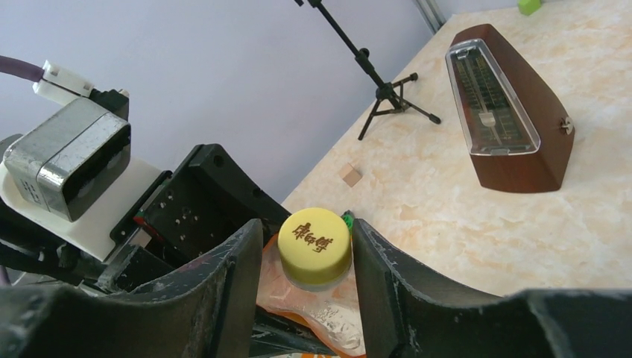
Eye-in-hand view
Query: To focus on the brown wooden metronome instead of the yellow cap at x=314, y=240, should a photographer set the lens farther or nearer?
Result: farther
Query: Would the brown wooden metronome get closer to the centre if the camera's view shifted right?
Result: yes
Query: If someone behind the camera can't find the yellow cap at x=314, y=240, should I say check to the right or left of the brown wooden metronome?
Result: left
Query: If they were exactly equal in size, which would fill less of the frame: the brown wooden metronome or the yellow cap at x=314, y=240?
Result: the brown wooden metronome
